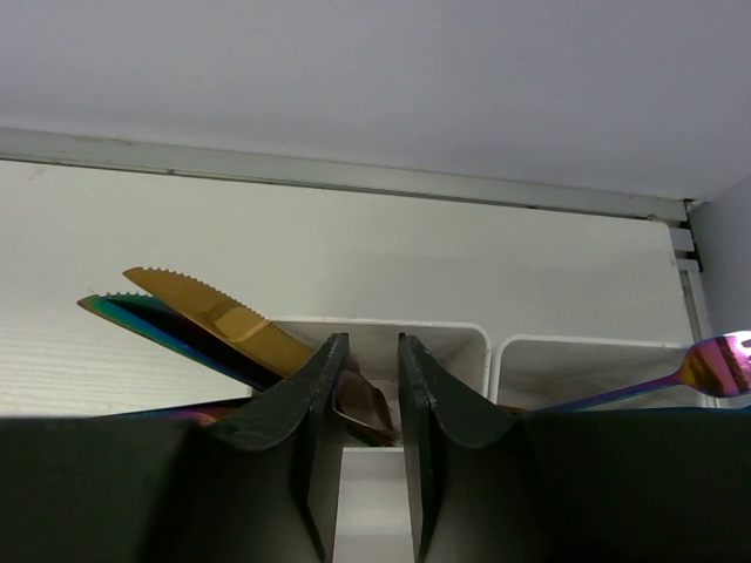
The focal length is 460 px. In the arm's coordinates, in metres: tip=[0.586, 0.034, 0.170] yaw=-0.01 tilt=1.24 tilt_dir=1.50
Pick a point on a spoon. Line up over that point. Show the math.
Spoon: pixel (716, 368)
Going straight down, the gripper lands at: (335, 403)
Error right in the image ≈ 0.142 m
Error up in the image ≈ -0.001 m
Image right, in the arm's axes = (cos(yaw), sin(yaw)) = (cos(-0.01), sin(-0.01)) = (1.000, -0.010)
Image up, in the arm's axes = (-sin(yaw), cos(yaw)) = (0.010, 1.000)
Move = error right · image right + error up · image up = 0.142 · (1.000, -0.010) + (-0.001) · (0.010, 1.000) = (0.142, -0.002) m
Target = tip + move = (0.586, 0.034) + (0.142, -0.002) = (0.728, 0.032) m
Length of the move = √(0.142² + (-0.002)²) = 0.142 m
Lined up before moving (within 0.02 m)? 0.142 ≥ 0.02, so no
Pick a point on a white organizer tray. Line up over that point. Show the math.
White organizer tray: pixel (541, 372)
Going straight down, the gripper lands at: (335, 403)
Error right in the image ≈ 0.099 m
Error up in the image ≈ 0.008 m
Image right, in the arm's axes = (cos(yaw), sin(yaw)) = (cos(-0.01), sin(-0.01)) = (1.000, -0.010)
Image up, in the arm's axes = (-sin(yaw), cos(yaw)) = (0.010, 1.000)
Move = error right · image right + error up · image up = 0.099 · (1.000, -0.010) + 0.008 · (0.010, 1.000) = (0.099, 0.007) m
Target = tip + move = (0.586, 0.034) + (0.099, 0.007) = (0.685, 0.041) m
Length of the move = √(0.099² + 0.007²) = 0.099 m
Lined up before moving (within 0.02 m)? 0.099 ≥ 0.02, so no
